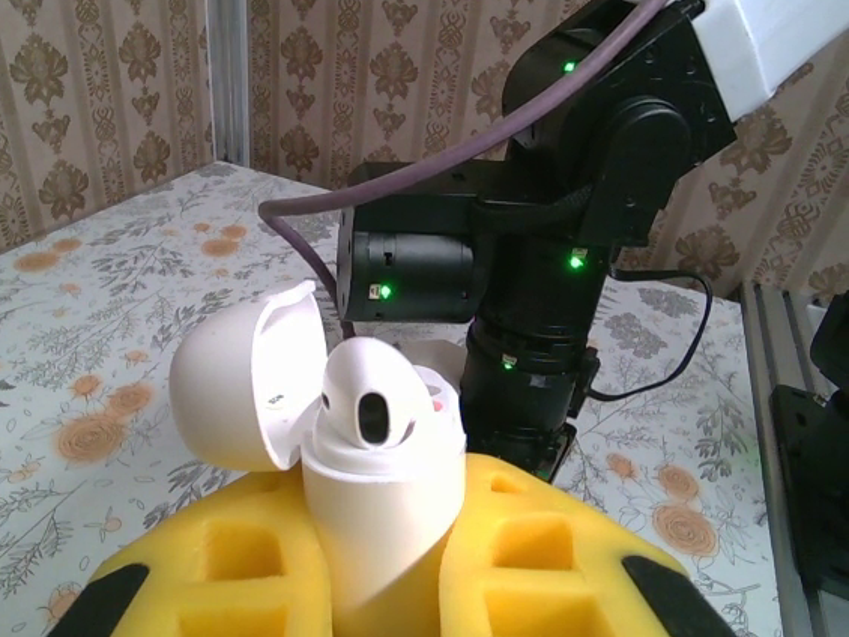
**The gripper's maximum opening is 2.4 cm. Is the tiny white earbud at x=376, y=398 narrow enough to go between the fingers? Yes or no?**
yes

**Which way sideways should the lid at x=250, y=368 move so that it sits halfway across the photo horizontally?**
right

